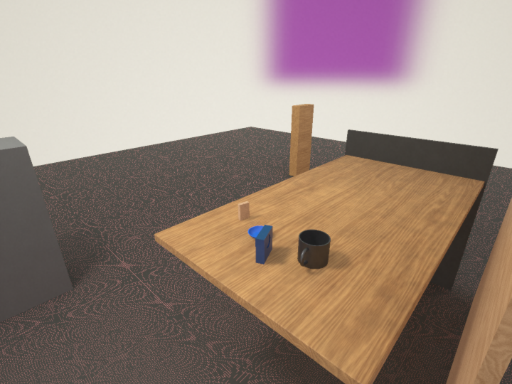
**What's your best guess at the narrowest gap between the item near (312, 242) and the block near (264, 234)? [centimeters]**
8.3 centimetres

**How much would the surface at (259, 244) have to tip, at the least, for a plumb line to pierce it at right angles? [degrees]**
90 deg

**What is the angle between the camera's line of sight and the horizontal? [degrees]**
23 deg

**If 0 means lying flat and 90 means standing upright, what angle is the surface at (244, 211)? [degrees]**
90 deg

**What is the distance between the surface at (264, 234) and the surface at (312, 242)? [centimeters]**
15.8 centimetres

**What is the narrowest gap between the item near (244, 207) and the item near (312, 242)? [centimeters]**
28.2 centimetres

